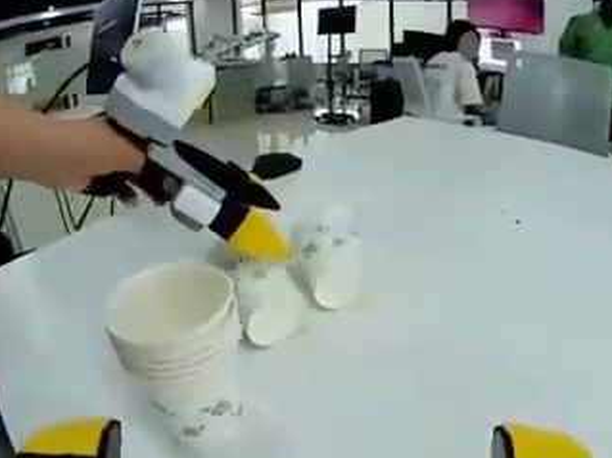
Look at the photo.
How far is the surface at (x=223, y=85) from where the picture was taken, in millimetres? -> 4681 millimetres
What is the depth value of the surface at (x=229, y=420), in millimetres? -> 214 millimetres
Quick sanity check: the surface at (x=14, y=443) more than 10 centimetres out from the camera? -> Yes
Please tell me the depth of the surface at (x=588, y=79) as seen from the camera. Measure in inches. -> 45.6 inches
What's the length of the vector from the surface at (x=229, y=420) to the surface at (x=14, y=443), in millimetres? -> 184 millimetres
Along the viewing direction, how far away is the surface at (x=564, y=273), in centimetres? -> 39.4 centimetres
